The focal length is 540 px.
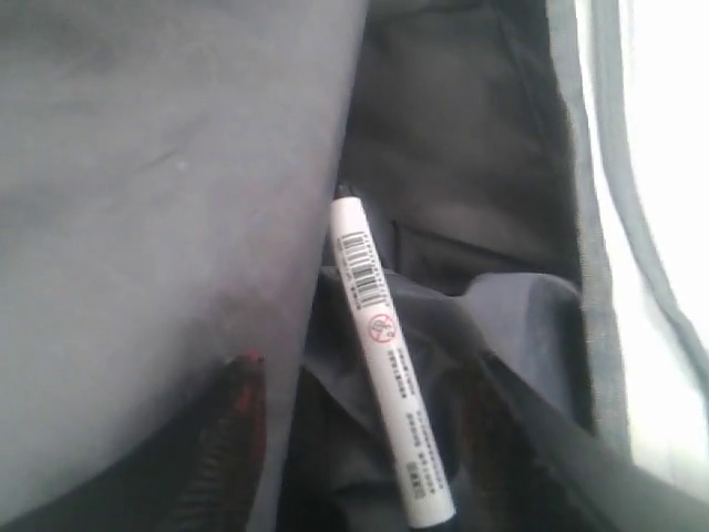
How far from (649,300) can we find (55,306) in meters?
0.186

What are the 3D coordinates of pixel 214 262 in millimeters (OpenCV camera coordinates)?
(-34, 5, 135)

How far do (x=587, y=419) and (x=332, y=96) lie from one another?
0.448 feet

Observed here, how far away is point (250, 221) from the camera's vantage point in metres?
0.145

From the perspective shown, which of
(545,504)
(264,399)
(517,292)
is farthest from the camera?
(517,292)

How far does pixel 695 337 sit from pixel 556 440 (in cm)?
13.9

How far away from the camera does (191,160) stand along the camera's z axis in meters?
0.144

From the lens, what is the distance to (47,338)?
11.2cm

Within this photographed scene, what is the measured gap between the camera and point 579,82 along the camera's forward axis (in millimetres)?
206

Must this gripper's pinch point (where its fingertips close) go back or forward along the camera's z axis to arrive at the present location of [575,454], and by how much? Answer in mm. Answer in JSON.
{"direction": "back", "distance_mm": 42}

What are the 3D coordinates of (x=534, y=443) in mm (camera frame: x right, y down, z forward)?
(27, 30, 81)

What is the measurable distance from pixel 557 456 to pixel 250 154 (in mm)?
108

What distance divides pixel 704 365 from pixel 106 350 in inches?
7.33

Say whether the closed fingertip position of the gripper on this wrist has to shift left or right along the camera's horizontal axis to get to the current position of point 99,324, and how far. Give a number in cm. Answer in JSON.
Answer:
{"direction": "left", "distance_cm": 5.6}

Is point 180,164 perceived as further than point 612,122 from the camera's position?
No

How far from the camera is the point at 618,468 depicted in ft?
0.244

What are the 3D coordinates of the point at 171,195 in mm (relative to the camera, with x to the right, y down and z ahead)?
(-46, -12, 138)

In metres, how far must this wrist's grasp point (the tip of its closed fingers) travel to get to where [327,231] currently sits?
0.054

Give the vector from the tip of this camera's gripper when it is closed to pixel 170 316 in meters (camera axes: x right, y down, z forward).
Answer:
(-0.043, -0.015, 0.005)

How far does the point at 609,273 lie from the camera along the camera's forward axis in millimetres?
193

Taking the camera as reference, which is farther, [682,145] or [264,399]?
[682,145]

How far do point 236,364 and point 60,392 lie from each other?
0.035m

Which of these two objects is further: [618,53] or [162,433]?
[618,53]

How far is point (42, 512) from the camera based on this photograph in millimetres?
64

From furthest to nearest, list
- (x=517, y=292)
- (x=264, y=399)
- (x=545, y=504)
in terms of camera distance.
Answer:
(x=517, y=292) > (x=264, y=399) > (x=545, y=504)

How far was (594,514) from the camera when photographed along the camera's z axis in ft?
0.206

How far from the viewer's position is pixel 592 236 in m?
0.195
